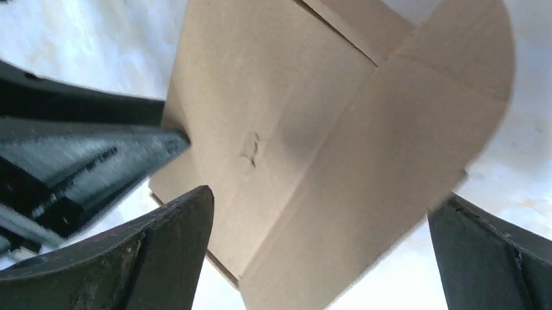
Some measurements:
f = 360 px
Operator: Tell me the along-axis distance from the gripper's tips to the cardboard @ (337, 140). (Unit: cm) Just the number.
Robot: 0.9
